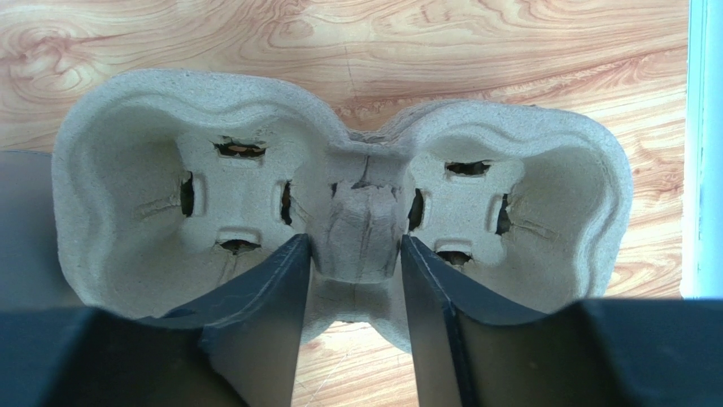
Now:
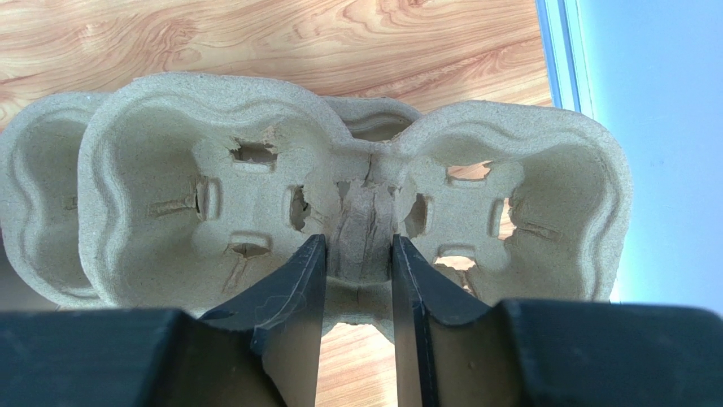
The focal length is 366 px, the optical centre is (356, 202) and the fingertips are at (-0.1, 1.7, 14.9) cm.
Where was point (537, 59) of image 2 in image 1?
[679, 71]
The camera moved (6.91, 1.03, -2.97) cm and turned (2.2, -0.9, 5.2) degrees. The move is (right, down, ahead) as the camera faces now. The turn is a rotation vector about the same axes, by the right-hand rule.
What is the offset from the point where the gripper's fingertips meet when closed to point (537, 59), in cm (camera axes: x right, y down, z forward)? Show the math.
In image 1: (679, 71)
Lens distortion: small
With the camera's turn undone = (679, 71) rotated by (-2.2, 0.9, -5.2) degrees = (672, 56)
Shift in x = 672 - 537 = 135 px
Pixels from centre = 672 - 356 = 316 px
Depth = (focal length * move right - pixels from centre * move ahead) / shift = (366 * 6.91 - 316 * (-2.97)) / 135 = (2529.06 - (-938.52)) / 135 = 3467.58 / 135 = 25.7 cm
Right of the camera ~ 12.8 cm
Down from the camera ~ -10.2 cm
Offset = (right, down, depth) - fingertips = (12.8, -10.2, 25.7) - (-0.1, 1.7, 14.9) = (12.9, -11.9, 10.8) cm
Between the fingers? no
